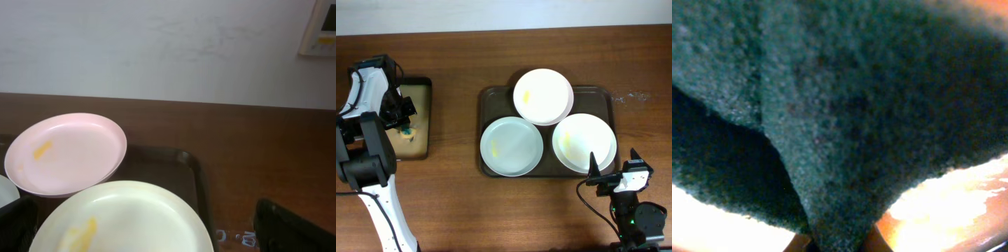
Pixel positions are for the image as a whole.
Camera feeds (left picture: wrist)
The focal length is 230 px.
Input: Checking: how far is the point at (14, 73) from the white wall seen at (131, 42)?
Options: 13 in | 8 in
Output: 13 in
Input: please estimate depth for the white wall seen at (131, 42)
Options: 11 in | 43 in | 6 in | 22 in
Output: 22 in
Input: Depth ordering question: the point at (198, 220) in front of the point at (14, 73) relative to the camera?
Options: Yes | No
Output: Yes
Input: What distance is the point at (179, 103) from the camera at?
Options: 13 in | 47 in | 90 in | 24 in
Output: 24 in
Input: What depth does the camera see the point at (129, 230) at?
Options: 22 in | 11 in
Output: 11 in
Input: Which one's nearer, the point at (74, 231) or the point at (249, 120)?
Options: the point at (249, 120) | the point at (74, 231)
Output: the point at (74, 231)
